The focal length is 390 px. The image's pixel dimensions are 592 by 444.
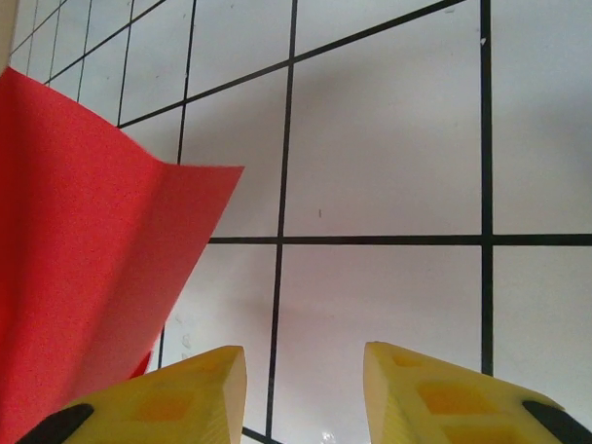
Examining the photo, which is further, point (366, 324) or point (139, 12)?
point (139, 12)

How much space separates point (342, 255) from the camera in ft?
0.581

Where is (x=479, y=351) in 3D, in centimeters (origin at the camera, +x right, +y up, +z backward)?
(6.5, -4.6, -13.6)

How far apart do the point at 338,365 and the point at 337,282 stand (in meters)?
0.037

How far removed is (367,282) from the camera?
0.168 metres

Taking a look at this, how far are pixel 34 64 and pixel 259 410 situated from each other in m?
0.570

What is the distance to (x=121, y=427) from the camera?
5.8cm

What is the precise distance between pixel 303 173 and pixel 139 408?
5.75 inches

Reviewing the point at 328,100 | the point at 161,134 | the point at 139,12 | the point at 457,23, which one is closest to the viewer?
the point at 457,23

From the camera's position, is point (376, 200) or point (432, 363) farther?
point (376, 200)

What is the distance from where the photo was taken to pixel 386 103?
173 mm

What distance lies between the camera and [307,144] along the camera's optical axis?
0.199 m

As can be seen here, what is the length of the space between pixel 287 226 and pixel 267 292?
0.037 m

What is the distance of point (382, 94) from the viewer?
175mm

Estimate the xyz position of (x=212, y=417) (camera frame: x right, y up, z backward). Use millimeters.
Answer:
(-14, -32, -63)

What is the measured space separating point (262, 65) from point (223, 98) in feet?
0.118

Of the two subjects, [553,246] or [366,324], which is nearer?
[553,246]

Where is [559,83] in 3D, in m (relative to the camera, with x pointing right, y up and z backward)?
(0.091, 0.048, -0.131)

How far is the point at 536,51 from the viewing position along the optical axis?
0.450 ft

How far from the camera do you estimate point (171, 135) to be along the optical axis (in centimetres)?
28.1

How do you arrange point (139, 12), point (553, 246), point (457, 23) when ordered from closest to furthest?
point (553, 246) < point (457, 23) < point (139, 12)

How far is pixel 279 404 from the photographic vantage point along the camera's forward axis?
0.619 feet

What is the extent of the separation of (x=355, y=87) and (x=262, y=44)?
79mm
